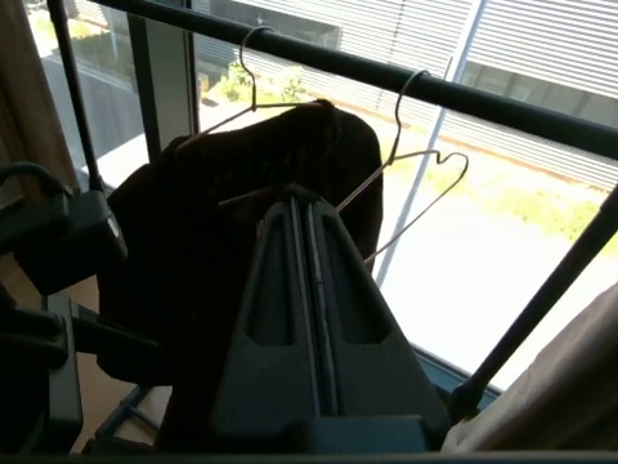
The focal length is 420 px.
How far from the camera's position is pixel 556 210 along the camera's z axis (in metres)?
1.068

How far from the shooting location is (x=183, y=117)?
142.9 cm

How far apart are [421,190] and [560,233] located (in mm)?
355

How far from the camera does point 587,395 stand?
2.920 feet

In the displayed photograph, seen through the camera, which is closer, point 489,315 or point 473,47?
point 473,47

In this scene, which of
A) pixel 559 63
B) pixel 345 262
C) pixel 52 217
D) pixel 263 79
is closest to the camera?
pixel 345 262

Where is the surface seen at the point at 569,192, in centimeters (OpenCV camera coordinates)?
(60.4, -9.2, 102.9)

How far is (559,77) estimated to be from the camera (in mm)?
855

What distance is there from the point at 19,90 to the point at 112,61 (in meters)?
0.326

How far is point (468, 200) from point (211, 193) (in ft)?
2.756

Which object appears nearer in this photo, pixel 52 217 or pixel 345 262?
pixel 345 262

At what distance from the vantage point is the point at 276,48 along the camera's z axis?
1.431 feet

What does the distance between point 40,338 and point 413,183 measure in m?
1.132

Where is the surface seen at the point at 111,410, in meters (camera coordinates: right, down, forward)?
(-0.643, 0.580, 1.297)

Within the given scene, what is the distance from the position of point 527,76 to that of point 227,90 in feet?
2.852

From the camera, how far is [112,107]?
1.582 metres

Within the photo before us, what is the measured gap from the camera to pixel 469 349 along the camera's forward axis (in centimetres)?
147.1

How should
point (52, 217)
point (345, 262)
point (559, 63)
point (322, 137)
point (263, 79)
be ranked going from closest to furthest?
point (345, 262) < point (52, 217) < point (322, 137) < point (559, 63) < point (263, 79)

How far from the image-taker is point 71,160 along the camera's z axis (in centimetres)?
156.1

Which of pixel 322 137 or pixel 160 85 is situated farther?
pixel 160 85

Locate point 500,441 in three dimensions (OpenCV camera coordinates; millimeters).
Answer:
(483, 533, 1106)

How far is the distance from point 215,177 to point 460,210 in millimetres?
846

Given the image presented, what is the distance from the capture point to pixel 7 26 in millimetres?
1171
